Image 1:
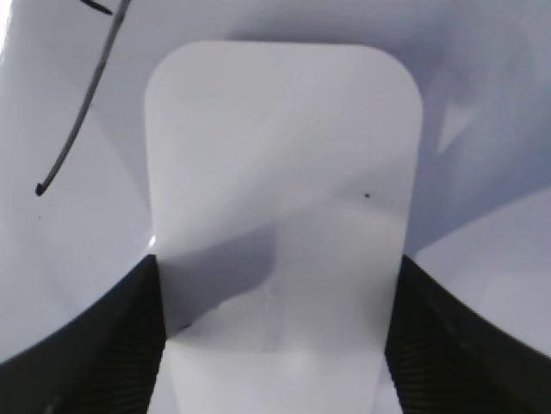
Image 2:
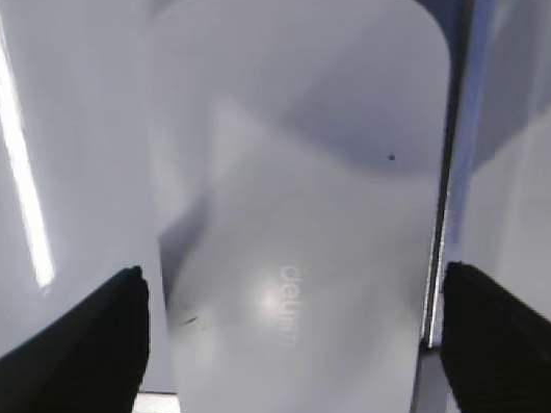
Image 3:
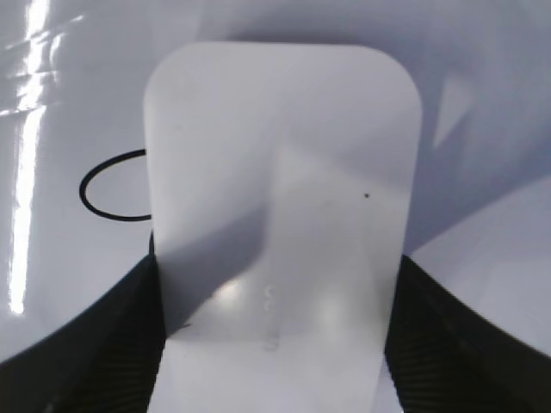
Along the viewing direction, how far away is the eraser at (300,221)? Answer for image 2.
Approximately 116 millimeters.
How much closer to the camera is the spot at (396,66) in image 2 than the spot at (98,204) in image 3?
51 millimeters.
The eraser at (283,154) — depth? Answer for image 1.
Approximately 100 millimeters.
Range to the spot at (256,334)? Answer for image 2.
Approximately 129 millimeters.
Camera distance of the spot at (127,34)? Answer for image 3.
Approximately 126 millimeters.
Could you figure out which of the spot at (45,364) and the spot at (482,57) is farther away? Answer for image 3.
The spot at (482,57).
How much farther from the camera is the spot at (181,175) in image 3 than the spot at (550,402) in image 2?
30 millimeters.
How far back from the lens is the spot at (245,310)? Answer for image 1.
Approximately 114 millimeters.
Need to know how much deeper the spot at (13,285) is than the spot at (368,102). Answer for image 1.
Approximately 81 millimeters.
